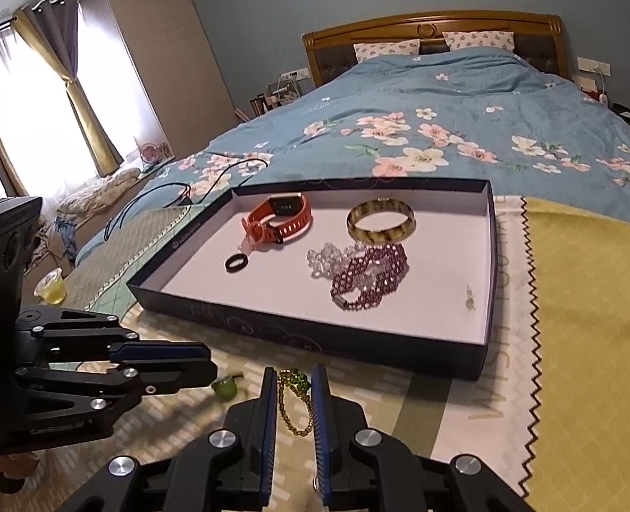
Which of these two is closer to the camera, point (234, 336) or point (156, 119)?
point (234, 336)

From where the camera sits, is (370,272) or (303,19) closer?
(370,272)

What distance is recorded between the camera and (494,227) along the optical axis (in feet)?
0.683

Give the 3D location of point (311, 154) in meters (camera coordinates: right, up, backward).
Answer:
(-0.004, 0.205, -0.640)

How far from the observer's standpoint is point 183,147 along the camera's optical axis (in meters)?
2.441

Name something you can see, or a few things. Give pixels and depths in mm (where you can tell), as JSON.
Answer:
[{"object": "blue floral duvet", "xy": [423, 141], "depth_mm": 628}, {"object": "yellow cloth", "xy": [609, 354]}, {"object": "cable", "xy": [173, 185]}]

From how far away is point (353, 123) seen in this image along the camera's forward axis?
0.761 meters

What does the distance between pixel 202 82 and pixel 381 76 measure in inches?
66.35

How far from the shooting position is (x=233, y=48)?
241.8cm

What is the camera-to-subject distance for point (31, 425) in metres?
0.081

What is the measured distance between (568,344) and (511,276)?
6.9cm

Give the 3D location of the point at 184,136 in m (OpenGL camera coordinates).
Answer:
(-1.054, 1.017, -2.435)

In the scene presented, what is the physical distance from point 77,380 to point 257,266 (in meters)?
0.193

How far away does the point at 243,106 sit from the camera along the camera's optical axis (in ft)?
9.170

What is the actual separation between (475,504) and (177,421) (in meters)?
0.184

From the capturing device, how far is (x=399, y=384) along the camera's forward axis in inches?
6.49

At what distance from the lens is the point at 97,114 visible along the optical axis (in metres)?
2.013

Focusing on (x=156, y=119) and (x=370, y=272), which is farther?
(x=156, y=119)
